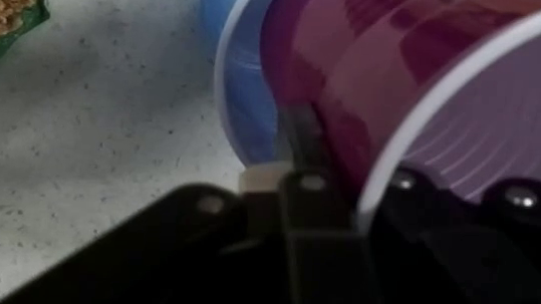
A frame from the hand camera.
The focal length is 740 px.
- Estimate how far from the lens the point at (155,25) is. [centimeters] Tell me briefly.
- It's 32.3 centimeters away.
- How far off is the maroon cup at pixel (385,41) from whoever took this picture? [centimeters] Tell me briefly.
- Depth: 14.9 centimeters.
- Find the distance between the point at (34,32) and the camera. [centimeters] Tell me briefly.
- Roughly 31.0 centimeters from the viewpoint.
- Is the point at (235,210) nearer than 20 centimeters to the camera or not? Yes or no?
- yes
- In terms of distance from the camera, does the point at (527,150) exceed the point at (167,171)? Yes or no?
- no
